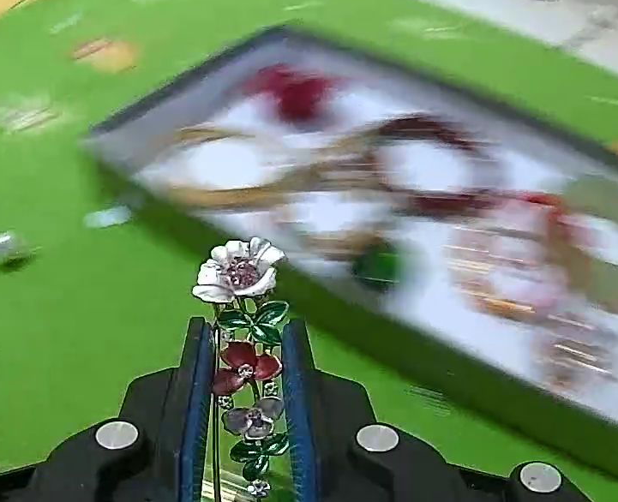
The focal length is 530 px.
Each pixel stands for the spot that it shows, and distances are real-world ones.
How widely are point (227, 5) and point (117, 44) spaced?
0.11 meters

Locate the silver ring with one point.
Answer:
(7,248)

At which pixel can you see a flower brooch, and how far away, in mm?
(248,371), 114 mm

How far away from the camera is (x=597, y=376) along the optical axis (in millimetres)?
194

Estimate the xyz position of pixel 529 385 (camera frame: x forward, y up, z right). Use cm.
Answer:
(15.9, -4.4, 7.3)

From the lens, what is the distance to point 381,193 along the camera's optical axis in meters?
0.26

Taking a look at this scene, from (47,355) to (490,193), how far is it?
8.71 inches

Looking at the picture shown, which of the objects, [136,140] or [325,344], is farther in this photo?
[136,140]

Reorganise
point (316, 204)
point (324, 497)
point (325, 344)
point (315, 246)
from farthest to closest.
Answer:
point (316, 204)
point (315, 246)
point (325, 344)
point (324, 497)

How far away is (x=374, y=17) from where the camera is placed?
42.4 centimetres

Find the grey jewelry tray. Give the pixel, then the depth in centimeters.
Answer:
[501, 395], 17.0 centimeters

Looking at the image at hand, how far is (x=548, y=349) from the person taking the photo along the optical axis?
201mm

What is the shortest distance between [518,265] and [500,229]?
23 mm

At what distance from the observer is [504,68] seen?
0.38 m

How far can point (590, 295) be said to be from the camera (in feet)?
0.72

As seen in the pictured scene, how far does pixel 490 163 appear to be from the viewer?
28.1 centimetres

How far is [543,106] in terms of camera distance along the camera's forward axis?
34.7 cm

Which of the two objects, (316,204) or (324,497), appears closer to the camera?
(324,497)

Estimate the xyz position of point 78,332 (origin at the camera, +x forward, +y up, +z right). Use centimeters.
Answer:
(19.0, -3.3, -8.8)

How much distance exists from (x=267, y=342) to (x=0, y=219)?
0.18 meters
